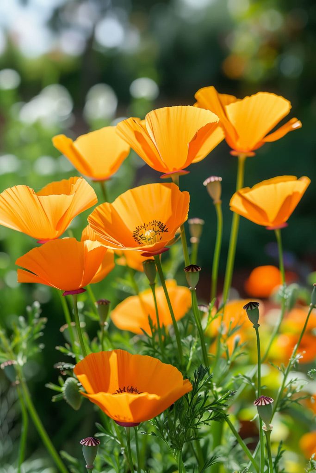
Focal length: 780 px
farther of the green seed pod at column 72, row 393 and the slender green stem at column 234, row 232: slender green stem
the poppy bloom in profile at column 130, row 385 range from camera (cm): 41.7
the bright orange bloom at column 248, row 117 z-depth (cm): 47.9
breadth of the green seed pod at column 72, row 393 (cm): 1.0
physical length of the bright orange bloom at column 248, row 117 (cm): 6.6
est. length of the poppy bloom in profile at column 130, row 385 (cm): 6.1
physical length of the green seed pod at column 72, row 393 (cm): 1.9
